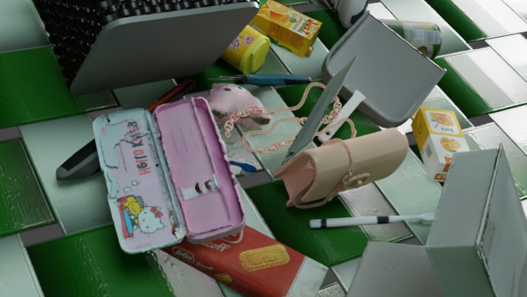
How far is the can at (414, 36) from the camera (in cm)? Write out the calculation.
Edge pixels: (384, 19), (434, 58)
Physical size parallel to the image plane ≈ 10.7 cm
Size in pixels = √((434 − 384)² + (58 − 19)²) = 63 px
Focal length ≈ 790 px
Depth = focal length × physical size ÷ size in pixels = 790 × 10.7 ÷ 63 = 134.2 cm
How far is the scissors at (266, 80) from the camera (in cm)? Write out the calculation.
Edge pixels: (209, 80), (312, 80)
Physical size parallel to the image plane ≈ 15.1 cm
Size in pixels = 312 − 209 = 103 px
Depth = focal length × physical size ÷ size in pixels = 790 × 15.1 ÷ 103 = 115.8 cm
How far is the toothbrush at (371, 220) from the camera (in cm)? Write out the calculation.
Edge pixels: (308, 224), (434, 217)
Physical size parallel to the image plane ≈ 16.8 cm
Size in pixels = √((434 − 308)² + (224 − 217)²) = 126 px
Depth = focal length × physical size ÷ size in pixels = 790 × 16.8 ÷ 126 = 105.3 cm
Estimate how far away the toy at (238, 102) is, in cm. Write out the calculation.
Edge pixels: (206, 99), (269, 114)
Physical size parallel to the image plane ≈ 9.3 cm
Size in pixels = √((269 − 206)² + (114 − 99)²) = 65 px
Depth = focal length × physical size ÷ size in pixels = 790 × 9.3 ÷ 65 = 113.0 cm
